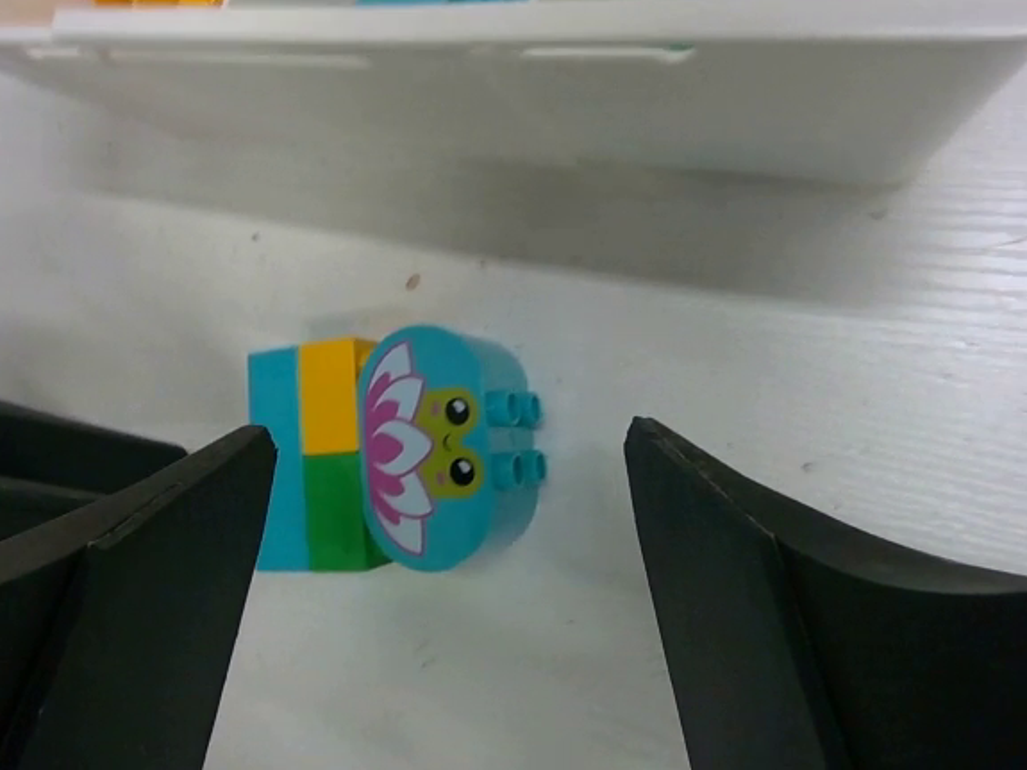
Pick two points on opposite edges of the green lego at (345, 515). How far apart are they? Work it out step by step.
Real size ≈ 3.1 cm
Endpoints: (341, 454), (349, 569)
Size in the image = √((349 - 341)² + (569 - 454)²) = 115 px
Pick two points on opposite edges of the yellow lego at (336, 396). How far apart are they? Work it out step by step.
Real size ≈ 3.1 cm
Endpoints: (336, 340), (336, 452)
Size in the image = 452 - 340 = 112 px
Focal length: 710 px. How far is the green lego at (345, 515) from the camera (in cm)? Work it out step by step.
Depth = focal length · real size / size in the image = 710 · 3.1 / 115 = 19.1 cm
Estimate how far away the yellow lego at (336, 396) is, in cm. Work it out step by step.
Depth = focal length · real size / size in the image = 710 · 3.1 / 112 = 19.7 cm
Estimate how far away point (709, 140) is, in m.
0.15
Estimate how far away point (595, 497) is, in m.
0.19
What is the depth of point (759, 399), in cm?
17.7
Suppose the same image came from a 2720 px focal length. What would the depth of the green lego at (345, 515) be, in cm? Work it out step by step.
Depth = focal length · real size / size in the image = 2720 · 3.1 / 115 = 73.3 cm
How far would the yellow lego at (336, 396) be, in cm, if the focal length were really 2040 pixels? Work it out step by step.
Depth = focal length · real size / size in the image = 2040 · 3.1 / 112 = 56.5 cm
